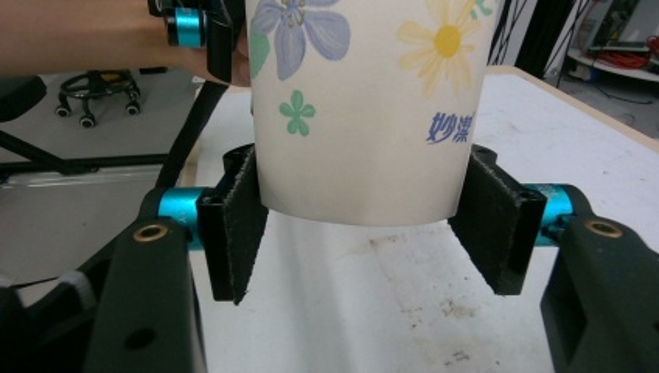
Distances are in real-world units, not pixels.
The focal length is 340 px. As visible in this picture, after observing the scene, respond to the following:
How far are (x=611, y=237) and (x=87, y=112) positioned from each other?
227.4cm

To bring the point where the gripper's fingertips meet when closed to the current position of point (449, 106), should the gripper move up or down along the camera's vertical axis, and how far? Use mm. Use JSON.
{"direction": "up", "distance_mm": 25}

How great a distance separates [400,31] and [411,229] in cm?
23.1

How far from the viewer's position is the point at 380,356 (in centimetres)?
19.6

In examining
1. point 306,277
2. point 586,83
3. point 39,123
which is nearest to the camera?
point 306,277

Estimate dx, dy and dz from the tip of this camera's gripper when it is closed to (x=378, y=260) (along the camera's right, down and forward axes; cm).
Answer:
(2.8, 4.6, 13.9)

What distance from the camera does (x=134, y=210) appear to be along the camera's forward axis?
1.310 m

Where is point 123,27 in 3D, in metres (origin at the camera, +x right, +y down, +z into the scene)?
(-0.155, -0.121, 0.252)

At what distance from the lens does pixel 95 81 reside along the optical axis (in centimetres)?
193.4

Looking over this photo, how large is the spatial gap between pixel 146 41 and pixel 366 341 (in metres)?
0.267

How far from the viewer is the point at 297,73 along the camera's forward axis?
6.8cm

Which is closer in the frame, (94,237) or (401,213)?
(401,213)

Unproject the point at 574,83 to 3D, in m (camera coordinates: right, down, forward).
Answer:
(1.793, -0.760, 2.441)

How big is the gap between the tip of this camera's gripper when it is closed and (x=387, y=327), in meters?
0.129

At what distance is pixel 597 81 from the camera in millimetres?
2464

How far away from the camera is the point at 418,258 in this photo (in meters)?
0.253

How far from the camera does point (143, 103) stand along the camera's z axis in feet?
6.770

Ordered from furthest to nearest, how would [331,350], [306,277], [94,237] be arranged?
[94,237] → [306,277] → [331,350]

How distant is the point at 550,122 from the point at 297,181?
46.9 centimetres

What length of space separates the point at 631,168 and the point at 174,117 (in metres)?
2.014

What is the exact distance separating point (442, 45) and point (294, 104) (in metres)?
0.031

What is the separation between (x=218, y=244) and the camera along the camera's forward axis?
0.239ft

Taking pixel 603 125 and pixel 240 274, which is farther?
pixel 603 125

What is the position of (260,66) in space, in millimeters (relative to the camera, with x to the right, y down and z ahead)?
(-15, -27, 74)

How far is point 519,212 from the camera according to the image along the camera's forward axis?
7.2 cm

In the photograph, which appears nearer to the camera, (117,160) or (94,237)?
(94,237)

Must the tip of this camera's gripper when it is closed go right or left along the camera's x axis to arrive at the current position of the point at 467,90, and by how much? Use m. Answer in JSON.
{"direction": "right", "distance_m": 0.021}
